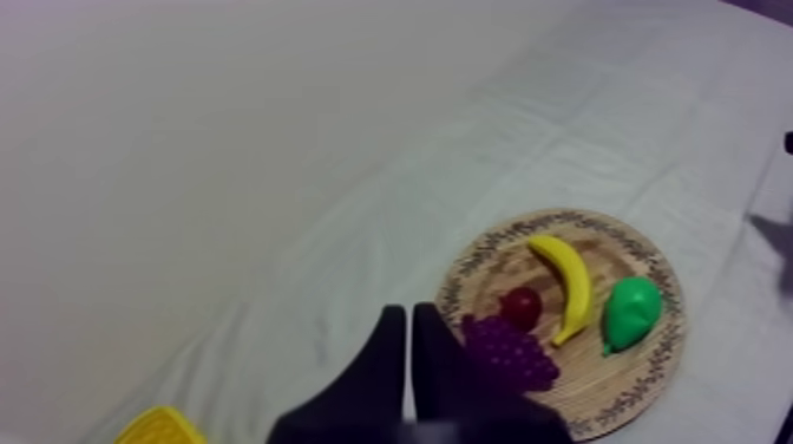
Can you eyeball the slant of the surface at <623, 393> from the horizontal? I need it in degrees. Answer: roughly 9°
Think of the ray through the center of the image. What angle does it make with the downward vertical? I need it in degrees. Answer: roughly 43°
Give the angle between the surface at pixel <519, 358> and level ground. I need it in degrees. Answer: roughly 17°
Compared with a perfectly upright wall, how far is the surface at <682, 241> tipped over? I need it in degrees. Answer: roughly 90°
